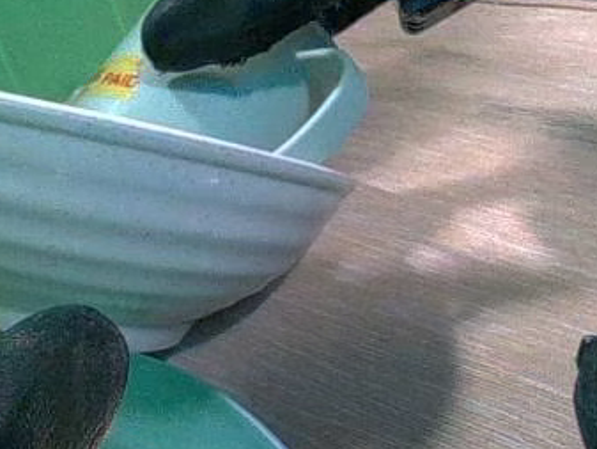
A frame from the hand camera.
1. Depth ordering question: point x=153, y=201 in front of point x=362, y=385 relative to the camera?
Yes
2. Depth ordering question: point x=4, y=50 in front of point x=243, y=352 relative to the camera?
No
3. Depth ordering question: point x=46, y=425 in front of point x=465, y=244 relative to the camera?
Yes
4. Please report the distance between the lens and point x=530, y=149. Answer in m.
Roughly 0.304m
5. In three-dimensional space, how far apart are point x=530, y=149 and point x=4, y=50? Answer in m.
Roughly 0.267m
